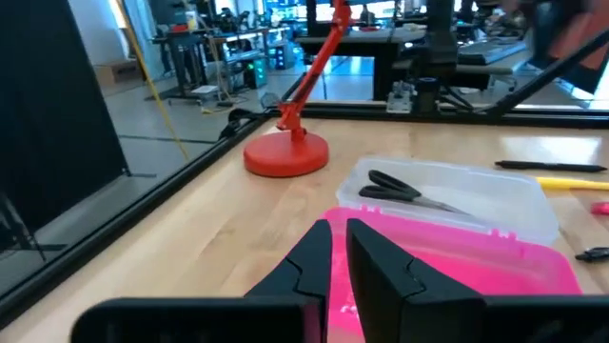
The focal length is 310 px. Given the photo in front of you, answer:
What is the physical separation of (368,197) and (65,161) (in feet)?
7.430

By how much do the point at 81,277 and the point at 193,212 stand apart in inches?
5.43

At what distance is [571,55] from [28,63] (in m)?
2.429

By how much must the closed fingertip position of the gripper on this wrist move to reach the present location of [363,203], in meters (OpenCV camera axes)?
(0.057, 0.015, 0.255)

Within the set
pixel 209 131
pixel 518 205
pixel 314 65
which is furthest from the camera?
pixel 209 131

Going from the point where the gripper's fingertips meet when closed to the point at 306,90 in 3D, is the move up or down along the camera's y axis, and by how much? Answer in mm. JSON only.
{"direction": "up", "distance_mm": 162}

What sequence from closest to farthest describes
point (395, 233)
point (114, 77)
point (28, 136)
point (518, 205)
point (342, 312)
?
1. point (342, 312)
2. point (395, 233)
3. point (518, 205)
4. point (28, 136)
5. point (114, 77)

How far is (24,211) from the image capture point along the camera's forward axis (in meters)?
1.737

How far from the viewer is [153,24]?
158.91 inches

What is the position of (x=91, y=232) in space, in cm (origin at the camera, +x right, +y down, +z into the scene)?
(-24.9, 6.6, 35.4)

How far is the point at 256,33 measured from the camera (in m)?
4.441

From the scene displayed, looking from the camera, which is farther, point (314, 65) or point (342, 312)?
point (314, 65)

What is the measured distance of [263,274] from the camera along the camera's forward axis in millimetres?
308

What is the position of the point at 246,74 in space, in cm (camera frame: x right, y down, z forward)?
(-87.6, -145.3, 447.4)

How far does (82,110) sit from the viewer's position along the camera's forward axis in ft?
6.760

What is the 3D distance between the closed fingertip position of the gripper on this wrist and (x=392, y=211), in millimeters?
228

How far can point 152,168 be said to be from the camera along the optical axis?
2517 mm

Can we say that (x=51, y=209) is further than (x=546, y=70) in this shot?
Yes

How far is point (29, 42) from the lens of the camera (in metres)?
1.751

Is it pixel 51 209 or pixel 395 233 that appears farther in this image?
pixel 51 209

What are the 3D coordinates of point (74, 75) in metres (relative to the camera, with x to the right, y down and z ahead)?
(-1.528, -0.650, 2.003)

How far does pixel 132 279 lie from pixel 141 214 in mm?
115

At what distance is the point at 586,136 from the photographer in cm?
57.1

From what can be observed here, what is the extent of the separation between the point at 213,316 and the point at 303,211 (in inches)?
14.45

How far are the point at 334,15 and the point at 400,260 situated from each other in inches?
22.27

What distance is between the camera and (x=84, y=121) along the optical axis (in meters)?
2.078

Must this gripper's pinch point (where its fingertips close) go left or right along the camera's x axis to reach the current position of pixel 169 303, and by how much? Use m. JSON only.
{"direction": "left", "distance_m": 0.026}
